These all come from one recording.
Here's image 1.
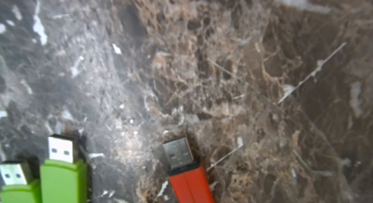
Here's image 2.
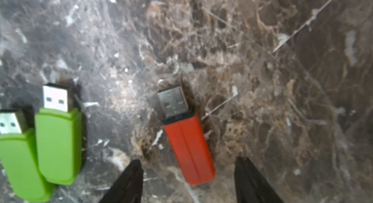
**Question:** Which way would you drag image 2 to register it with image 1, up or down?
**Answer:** Down

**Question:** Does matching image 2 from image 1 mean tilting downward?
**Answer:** Yes

